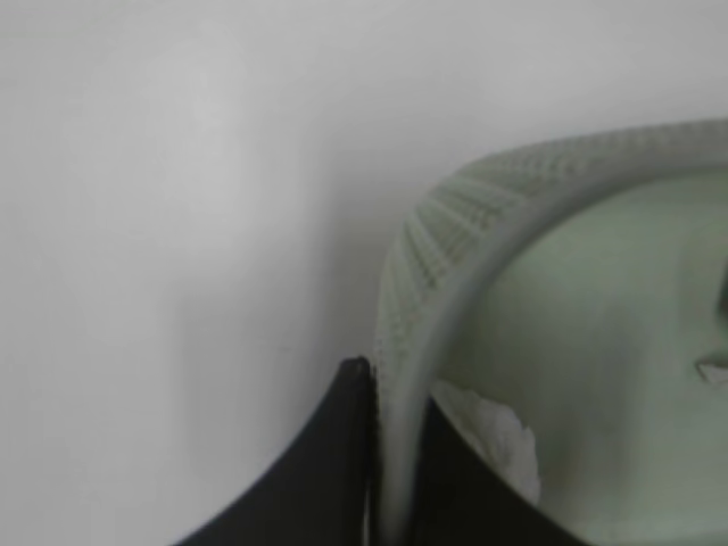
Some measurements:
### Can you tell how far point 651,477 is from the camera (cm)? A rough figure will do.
Estimated at 18 cm.

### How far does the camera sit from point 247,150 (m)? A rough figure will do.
Approximately 0.17 m.

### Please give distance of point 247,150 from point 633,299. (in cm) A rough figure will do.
The distance is about 12 cm.

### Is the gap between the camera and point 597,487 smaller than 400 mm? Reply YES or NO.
YES

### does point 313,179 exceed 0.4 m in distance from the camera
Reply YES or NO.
NO

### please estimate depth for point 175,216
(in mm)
The depth is 169 mm.

